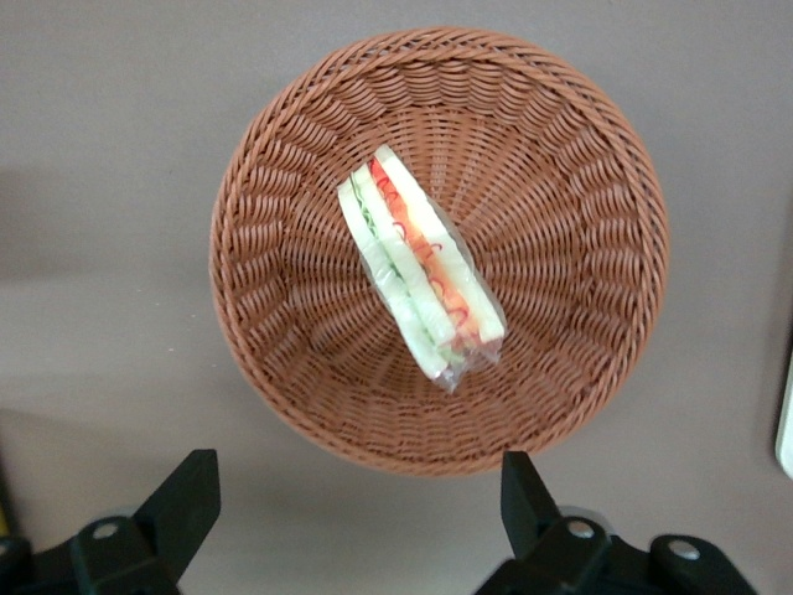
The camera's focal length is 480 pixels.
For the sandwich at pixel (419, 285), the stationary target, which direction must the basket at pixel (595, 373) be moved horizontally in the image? left
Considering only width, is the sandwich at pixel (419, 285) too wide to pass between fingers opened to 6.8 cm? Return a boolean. False
